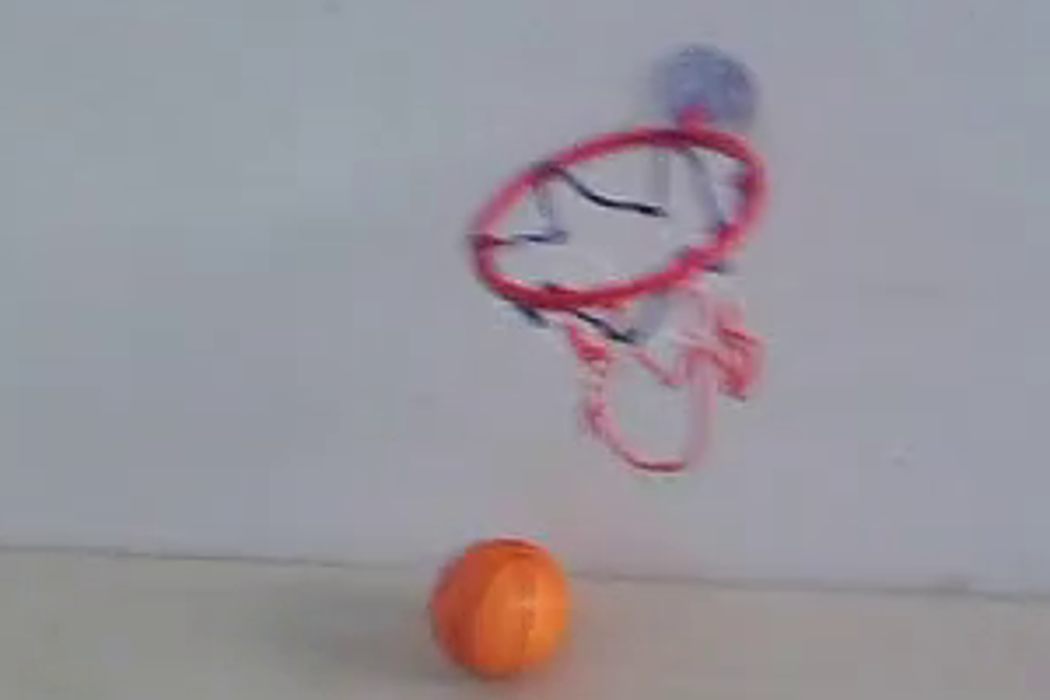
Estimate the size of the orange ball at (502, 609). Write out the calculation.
True size ≈ 6.0 cm
Opposite edges: (428, 609), (568, 609)
Size in pixels = 568 − 428 = 140 px
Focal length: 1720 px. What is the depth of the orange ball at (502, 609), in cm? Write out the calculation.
Depth = focal length × true size / size in pixels = 1720 × 6.0 / 140 = 73.7 cm
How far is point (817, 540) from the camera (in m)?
0.734
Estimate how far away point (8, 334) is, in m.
0.847
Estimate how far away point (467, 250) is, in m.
0.713
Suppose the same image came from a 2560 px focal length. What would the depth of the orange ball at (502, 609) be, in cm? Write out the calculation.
Depth = focal length × true size / size in pixels = 2560 × 6.0 / 140 = 109.7 cm
